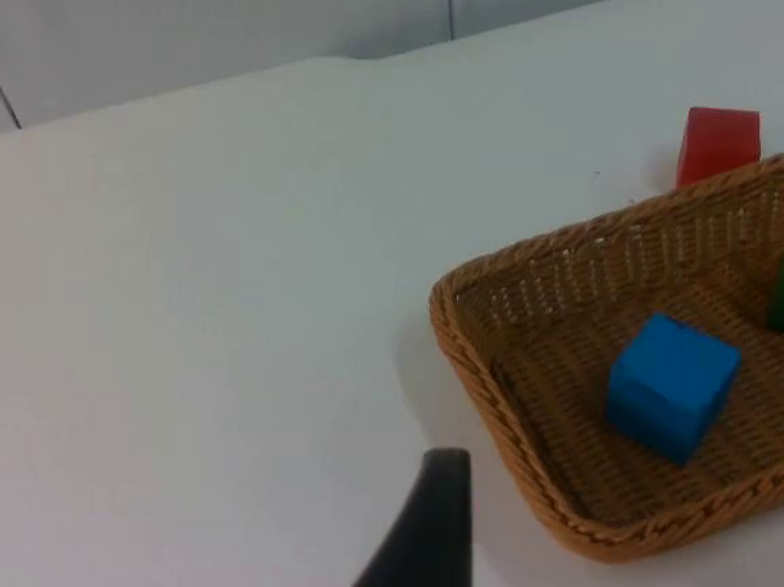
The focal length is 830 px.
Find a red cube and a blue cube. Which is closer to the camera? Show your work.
Red cube: pixel (723, 138), depth ≈ 58.2 cm
Blue cube: pixel (671, 379), depth ≈ 42.7 cm
Depths: 42.7 < 58.2
Answer: blue cube
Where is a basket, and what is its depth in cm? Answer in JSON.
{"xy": [535, 320], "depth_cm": 51.2}
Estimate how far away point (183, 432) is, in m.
0.492
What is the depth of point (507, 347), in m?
0.508
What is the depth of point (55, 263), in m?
0.600
